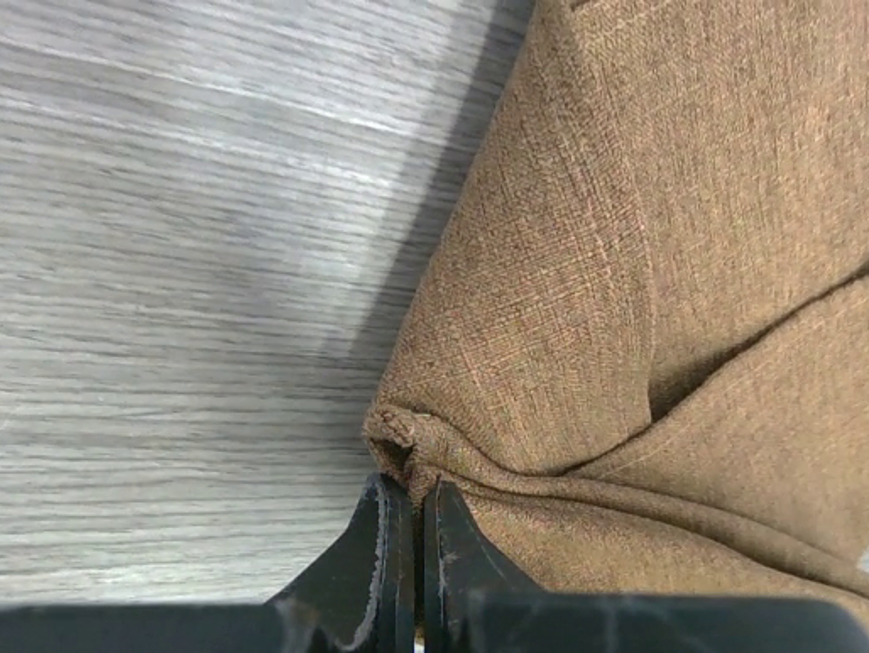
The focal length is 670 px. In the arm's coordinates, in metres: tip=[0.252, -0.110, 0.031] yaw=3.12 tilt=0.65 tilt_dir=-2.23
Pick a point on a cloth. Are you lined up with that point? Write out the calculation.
Cloth: at (683, 354)
Going straight down, the gripper lands at: (383, 456)
Gap right in the image ≈ 0.092 m
Gap up in the image ≈ 0.016 m
Image right, in the arm's axes = (cos(yaw), sin(yaw)) = (cos(3.12), sin(3.12)) = (-1.000, 0.022)
Image up, in the arm's axes = (-sin(yaw), cos(yaw)) = (-0.022, -1.000)
Move = gap right × image right + gap up × image up = 0.092 × (-1.000, 0.022) + 0.016 × (-0.022, -1.000) = (-0.092, -0.014) m
New position = tip + move = (0.252, -0.110) + (-0.092, -0.014) = (0.160, -0.124) m
Distance to move = √((-0.092)² + (-0.014)²) = 0.093 m
Lined up (within 0.02 m)? 0.093 ≥ 0.02, so no
